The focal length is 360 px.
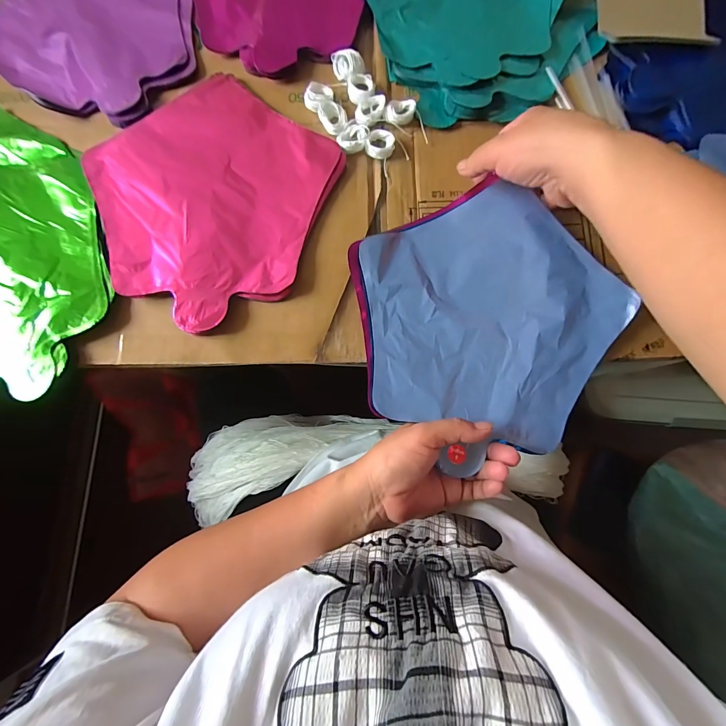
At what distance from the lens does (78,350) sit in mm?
322

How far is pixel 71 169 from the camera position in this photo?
36.2 cm

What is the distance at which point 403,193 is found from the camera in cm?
35.3

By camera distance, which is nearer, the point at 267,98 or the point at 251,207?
the point at 251,207

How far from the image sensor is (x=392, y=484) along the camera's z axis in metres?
0.273

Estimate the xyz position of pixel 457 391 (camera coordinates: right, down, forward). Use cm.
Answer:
(8.2, 2.5, 31.1)

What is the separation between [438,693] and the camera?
0.136 m

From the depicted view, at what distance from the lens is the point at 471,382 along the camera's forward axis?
31.2 centimetres

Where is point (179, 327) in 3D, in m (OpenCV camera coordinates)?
(-0.163, -0.032, 0.317)

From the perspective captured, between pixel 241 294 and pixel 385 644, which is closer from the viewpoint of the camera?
pixel 385 644

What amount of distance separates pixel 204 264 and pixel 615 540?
69.5 centimetres

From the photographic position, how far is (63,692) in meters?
0.189

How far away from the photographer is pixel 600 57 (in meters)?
0.383

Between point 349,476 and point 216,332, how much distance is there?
0.175 metres

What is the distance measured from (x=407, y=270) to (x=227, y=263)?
167mm

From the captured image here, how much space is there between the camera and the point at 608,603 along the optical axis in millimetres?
207

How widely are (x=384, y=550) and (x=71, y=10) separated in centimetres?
66.0

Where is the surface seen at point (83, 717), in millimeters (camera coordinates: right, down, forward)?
(-140, 177, 177)

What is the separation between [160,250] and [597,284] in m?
0.401

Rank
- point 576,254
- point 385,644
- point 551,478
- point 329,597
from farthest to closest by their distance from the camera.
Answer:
point 551,478 > point 576,254 > point 329,597 > point 385,644

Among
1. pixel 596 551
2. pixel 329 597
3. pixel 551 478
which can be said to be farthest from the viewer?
pixel 596 551

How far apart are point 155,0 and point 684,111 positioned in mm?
586

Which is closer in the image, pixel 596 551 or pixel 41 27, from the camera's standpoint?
pixel 41 27
